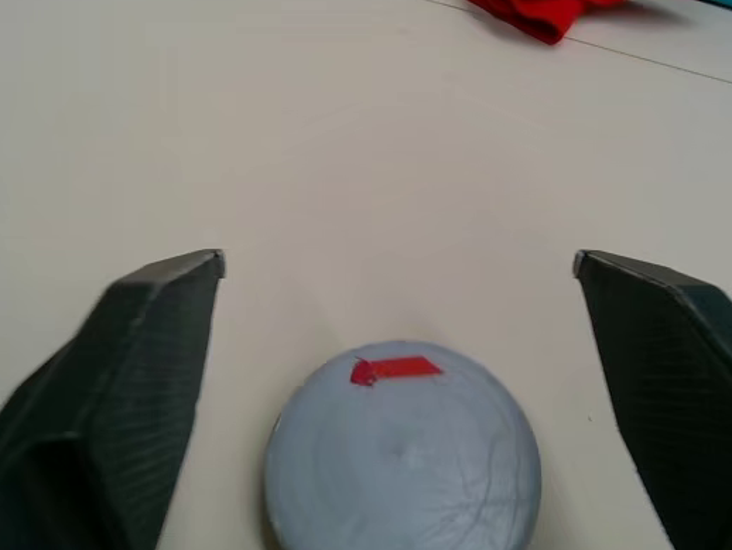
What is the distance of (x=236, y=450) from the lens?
111 millimetres

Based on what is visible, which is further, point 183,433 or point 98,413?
point 183,433

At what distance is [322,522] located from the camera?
0.086 meters

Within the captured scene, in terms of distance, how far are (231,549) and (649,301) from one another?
81mm

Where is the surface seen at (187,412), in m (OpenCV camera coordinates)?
(-0.026, 0.020, 0.080)

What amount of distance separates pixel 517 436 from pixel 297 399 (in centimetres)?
3.9

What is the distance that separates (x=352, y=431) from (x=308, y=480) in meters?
0.010

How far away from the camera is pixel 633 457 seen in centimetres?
8.0

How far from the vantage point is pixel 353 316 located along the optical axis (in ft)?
0.444

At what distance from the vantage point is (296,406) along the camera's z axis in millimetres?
100

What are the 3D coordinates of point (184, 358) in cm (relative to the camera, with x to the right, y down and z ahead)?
(-2.6, 1.2, 8.0)

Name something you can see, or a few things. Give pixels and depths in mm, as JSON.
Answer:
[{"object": "grey lid", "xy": [406, 461], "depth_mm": 90}]

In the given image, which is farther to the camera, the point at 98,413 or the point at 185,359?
the point at 185,359

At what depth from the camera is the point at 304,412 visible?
9.8 cm

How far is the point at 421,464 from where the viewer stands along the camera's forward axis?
9.0 cm

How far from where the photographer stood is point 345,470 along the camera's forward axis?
3.53 inches
